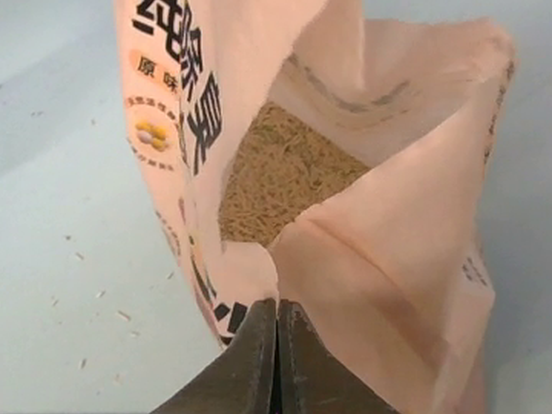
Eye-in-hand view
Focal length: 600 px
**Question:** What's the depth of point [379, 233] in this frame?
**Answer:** Approximately 0.145 m.

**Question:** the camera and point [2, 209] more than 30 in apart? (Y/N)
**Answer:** N

